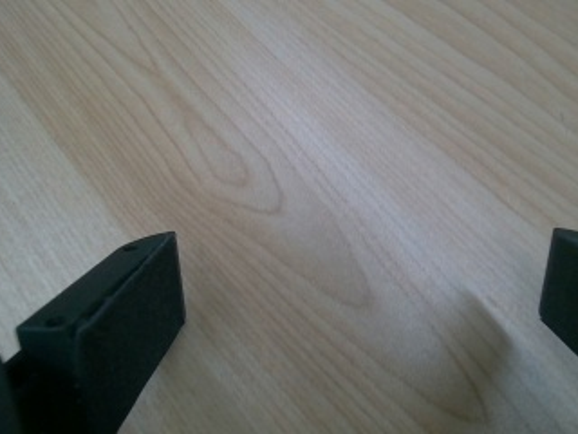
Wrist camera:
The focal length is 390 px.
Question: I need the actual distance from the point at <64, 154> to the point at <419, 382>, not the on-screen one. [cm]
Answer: Around 12.0 centimeters, point to point.

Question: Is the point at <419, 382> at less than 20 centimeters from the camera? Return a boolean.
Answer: true

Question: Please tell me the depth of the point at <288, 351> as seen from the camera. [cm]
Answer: Roughly 9.9 centimeters from the viewpoint.

